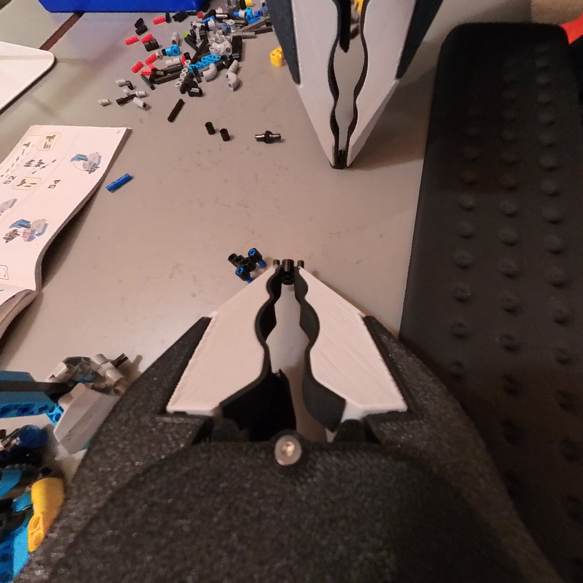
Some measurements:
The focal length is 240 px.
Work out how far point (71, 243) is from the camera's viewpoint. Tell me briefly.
In this image, the depth of point (71, 243) is roughly 211 millimetres.
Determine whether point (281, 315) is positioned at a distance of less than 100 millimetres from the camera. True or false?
False
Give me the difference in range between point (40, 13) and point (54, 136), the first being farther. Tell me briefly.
Relative to point (54, 136), point (40, 13) is further back by 117 millimetres.
